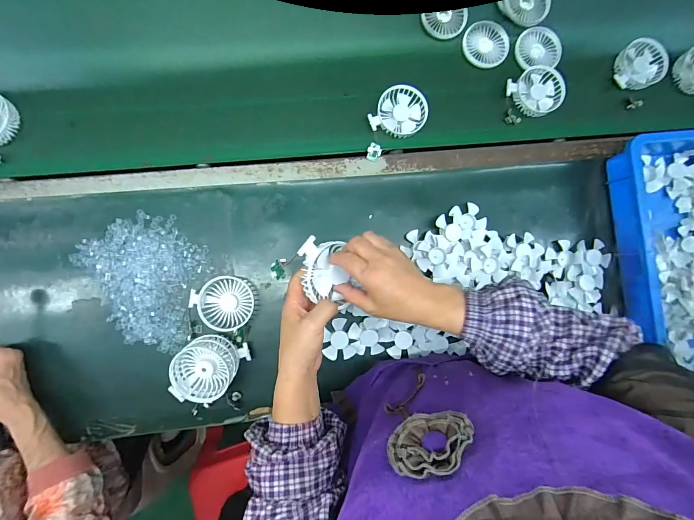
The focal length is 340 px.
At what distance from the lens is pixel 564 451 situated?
24.5 centimetres

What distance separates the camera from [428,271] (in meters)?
0.593

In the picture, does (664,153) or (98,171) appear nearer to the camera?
(98,171)

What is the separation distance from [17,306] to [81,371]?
0.156 metres

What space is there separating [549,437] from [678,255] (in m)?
0.624

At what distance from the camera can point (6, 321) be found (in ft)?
1.863

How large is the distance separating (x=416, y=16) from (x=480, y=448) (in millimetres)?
727

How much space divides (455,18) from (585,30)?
103.3 cm

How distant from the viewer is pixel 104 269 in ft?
1.866

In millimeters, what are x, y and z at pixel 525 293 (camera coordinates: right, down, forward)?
(195, 37, 369)

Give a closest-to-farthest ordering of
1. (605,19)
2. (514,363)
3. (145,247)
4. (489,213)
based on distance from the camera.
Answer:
(514,363) < (145,247) < (489,213) < (605,19)

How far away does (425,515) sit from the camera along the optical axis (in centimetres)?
23.8

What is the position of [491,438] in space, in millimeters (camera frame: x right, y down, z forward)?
(117, 145, 275)

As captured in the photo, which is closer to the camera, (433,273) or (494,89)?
(433,273)

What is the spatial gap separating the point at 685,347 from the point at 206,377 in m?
0.867

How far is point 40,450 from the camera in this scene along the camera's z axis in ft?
1.636

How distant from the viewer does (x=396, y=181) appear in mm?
621

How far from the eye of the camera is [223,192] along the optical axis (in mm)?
603

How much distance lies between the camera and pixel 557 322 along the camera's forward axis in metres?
0.361

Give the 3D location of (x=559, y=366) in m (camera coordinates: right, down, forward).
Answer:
(0.216, 0.109, 0.344)

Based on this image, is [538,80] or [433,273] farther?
[538,80]

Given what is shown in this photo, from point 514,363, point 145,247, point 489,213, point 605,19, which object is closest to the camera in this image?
point 514,363

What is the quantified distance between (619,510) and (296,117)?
0.635 meters
